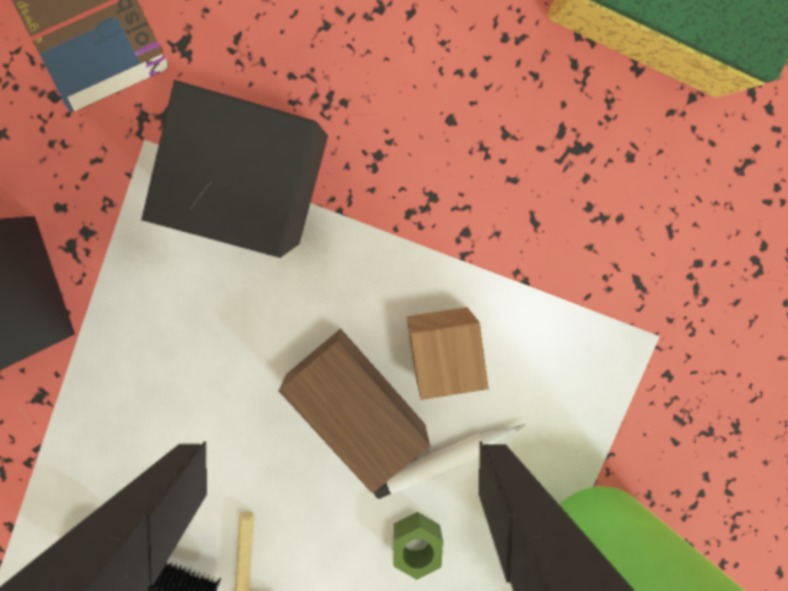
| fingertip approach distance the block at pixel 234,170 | 7.7 centimeters. |
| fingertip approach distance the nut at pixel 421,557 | 13.3 centimeters. |
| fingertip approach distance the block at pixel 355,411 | 11.3 centimeters. |
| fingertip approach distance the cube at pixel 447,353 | 10.4 centimeters. |
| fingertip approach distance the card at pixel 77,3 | 13.0 centimeters. |
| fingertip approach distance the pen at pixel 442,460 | 12.8 centimeters. |
